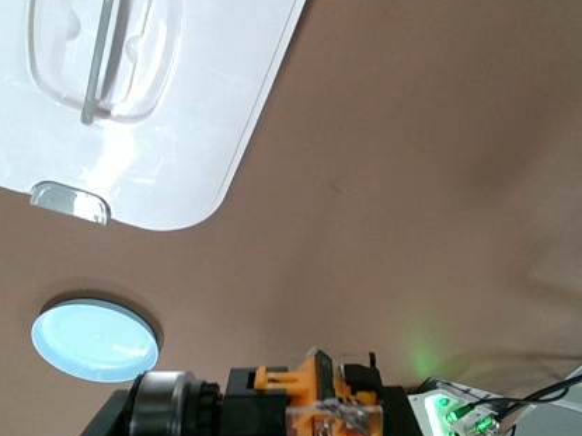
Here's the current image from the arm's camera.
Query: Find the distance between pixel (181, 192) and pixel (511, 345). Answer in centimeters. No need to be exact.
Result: Straight line: 61 cm.
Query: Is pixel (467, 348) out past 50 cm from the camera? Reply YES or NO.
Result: YES
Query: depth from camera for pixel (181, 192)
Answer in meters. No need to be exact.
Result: It's about 0.45 m away.
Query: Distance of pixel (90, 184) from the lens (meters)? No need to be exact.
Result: Around 0.45 m.
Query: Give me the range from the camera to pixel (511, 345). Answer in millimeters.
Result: About 827 mm.
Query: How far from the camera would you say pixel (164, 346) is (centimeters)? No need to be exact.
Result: 84 cm or so.
